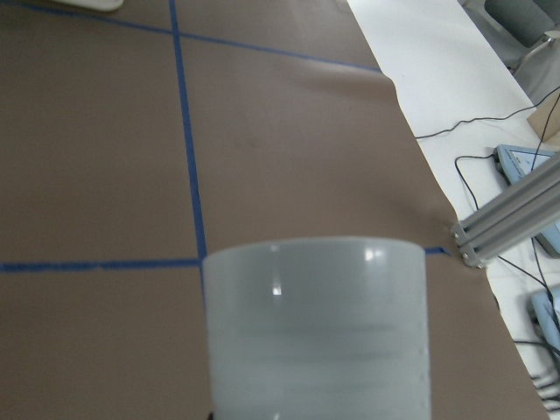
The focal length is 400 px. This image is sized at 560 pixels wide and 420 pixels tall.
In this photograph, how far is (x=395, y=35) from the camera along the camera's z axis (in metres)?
1.137

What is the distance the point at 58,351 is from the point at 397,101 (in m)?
0.657

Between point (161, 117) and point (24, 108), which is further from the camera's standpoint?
point (161, 117)

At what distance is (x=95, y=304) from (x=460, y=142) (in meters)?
0.866

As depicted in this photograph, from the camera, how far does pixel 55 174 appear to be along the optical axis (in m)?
0.429

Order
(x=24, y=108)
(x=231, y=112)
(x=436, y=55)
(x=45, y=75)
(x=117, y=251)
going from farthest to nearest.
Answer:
(x=436, y=55)
(x=231, y=112)
(x=45, y=75)
(x=24, y=108)
(x=117, y=251)

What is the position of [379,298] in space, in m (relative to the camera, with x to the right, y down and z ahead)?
(0.025, 0.023, 0.103)

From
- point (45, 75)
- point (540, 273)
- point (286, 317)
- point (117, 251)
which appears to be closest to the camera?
point (286, 317)

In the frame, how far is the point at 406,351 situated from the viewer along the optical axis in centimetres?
10.5

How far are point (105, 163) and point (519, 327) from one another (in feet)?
2.298

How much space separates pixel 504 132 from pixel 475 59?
32.3cm

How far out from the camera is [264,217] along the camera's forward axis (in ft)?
1.631

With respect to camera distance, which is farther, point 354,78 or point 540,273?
point 540,273

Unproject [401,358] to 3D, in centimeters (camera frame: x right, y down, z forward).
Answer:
(3.1, 3.8, 10.3)

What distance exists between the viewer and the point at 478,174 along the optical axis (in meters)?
0.904

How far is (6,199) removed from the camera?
15.59 inches

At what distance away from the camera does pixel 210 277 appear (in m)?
0.119

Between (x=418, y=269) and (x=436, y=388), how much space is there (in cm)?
40.7

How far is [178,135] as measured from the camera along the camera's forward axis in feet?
1.708

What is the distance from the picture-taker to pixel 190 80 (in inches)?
22.98

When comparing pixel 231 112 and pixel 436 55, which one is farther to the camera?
pixel 436 55

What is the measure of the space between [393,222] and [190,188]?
11.24 inches

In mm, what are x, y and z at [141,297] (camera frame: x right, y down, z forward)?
(-135, 86, 392)
